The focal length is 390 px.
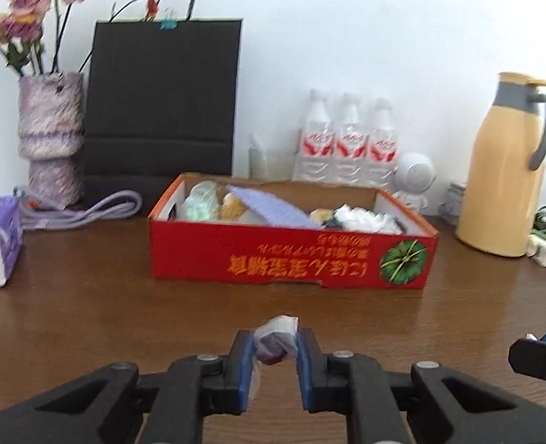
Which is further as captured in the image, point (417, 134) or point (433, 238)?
point (417, 134)

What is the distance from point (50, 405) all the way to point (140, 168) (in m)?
0.573

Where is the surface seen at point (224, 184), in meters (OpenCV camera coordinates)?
(-0.076, -0.058, 0.610)

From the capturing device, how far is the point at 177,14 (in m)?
0.626

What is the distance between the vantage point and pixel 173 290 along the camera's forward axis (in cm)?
39.6

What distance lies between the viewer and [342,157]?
0.683 meters

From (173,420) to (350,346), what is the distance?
0.284m

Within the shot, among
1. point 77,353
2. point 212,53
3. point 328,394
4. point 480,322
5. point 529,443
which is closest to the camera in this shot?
point 529,443

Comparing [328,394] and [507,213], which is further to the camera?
[507,213]

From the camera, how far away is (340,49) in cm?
67.3

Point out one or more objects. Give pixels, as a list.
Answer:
- crumpled wrapper (276,338)

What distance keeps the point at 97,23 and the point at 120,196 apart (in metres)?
0.292

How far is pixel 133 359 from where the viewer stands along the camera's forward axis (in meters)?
0.285

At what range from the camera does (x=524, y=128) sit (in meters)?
0.528

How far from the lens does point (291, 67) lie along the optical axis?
67.8 centimetres

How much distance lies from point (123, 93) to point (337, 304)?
1.490ft

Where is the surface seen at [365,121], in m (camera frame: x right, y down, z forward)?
(0.171, -0.187, 0.694)

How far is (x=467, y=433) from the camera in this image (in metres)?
0.058
